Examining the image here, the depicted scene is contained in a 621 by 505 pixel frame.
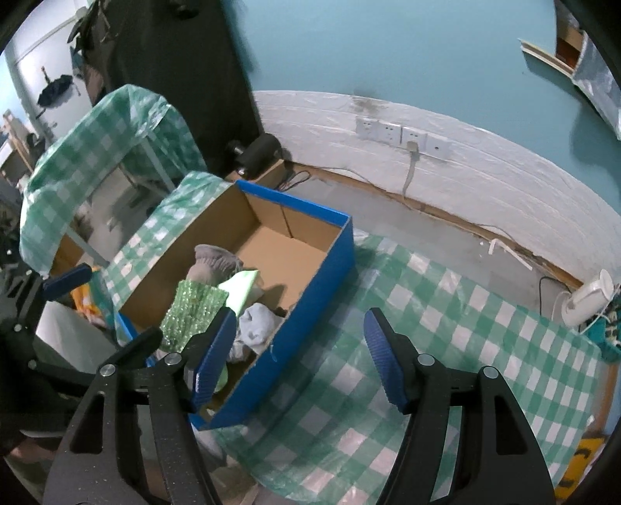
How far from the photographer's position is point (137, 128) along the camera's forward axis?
1.449 feet

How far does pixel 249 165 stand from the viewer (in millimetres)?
937

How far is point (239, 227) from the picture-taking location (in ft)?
1.44

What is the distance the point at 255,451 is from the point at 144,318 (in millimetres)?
263

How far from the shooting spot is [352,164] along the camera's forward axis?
92.7cm

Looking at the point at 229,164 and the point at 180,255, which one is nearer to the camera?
the point at 180,255

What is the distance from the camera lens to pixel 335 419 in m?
0.25

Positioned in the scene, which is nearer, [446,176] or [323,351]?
[323,351]

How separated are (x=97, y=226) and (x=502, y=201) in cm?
237.7

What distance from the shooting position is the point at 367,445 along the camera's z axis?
0.22 meters

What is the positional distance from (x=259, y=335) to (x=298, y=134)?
0.93 metres

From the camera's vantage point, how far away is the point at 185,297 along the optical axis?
0.29 m

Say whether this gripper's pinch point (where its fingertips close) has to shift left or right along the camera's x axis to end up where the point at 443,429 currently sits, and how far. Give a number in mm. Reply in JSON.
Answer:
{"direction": "right", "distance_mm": 38}

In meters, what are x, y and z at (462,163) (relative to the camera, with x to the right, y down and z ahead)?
(0.527, -0.287, 0.611)

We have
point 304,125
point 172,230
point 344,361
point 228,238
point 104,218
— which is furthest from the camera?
point 104,218

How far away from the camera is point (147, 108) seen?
16.68 inches

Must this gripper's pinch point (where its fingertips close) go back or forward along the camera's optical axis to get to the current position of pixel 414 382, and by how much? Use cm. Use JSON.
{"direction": "back", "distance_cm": 6.3}

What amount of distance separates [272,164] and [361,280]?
835mm

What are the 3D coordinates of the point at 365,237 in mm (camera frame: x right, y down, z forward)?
(109, -24, 391)

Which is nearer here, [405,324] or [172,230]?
[405,324]

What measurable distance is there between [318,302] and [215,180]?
436 mm

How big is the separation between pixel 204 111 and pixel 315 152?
20.00 inches

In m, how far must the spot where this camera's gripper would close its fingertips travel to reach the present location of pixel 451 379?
0.09

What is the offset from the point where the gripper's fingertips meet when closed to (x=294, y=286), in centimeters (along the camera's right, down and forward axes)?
(-1.0, 1.9, 24.8)

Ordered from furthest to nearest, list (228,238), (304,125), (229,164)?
(229,164) > (304,125) > (228,238)

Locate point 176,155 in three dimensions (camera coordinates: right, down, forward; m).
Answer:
(-0.381, -0.295, 0.622)

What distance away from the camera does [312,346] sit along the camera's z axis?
1.015 feet
